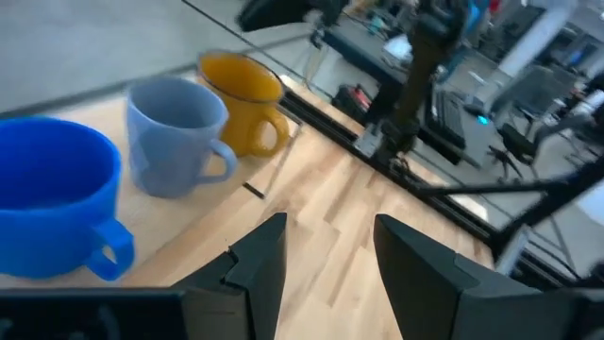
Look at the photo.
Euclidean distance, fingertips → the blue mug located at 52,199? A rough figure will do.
roughly 24 cm
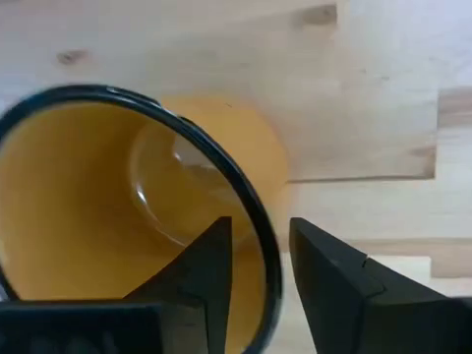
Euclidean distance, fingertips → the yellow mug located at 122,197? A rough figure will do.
roughly 11 cm
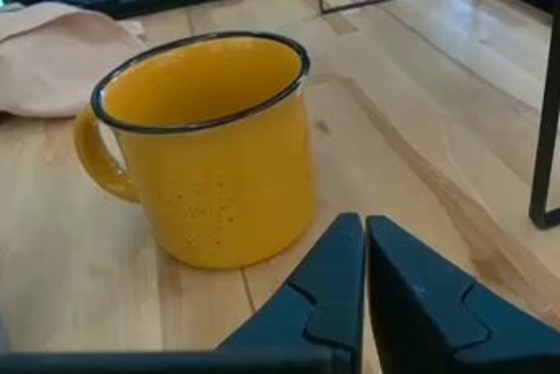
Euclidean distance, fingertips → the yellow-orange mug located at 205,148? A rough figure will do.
roughly 15 cm
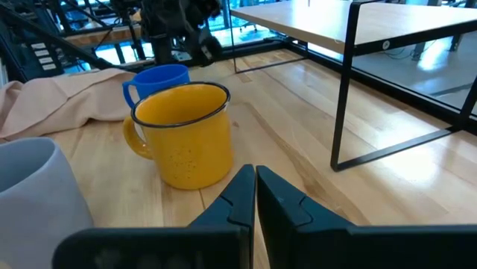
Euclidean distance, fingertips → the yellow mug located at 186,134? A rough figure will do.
roughly 15 cm
